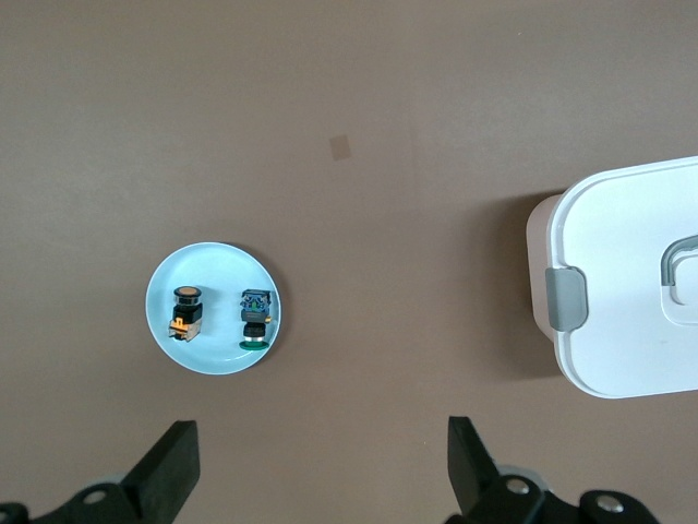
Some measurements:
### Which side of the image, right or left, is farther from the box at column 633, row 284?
left

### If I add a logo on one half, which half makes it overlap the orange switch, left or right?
left

